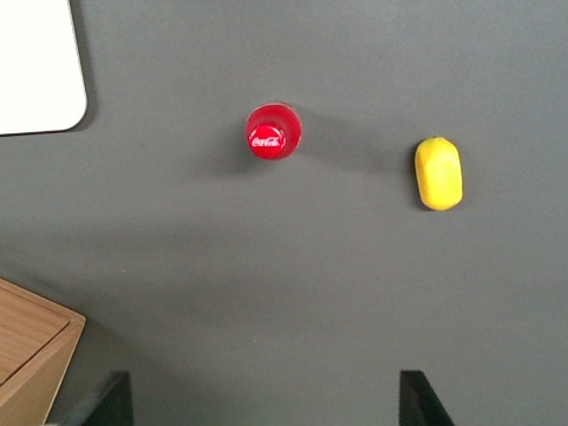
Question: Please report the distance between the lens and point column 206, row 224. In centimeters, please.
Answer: ~55.0 centimeters

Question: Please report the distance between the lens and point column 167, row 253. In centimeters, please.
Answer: ~56.1 centimeters

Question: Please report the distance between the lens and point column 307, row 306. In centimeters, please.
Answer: ~57.3 centimeters

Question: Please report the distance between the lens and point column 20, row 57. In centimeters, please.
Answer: ~50.6 centimeters

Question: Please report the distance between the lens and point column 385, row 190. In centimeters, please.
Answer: ~53.2 centimeters

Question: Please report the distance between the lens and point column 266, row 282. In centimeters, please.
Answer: ~56.6 centimeters

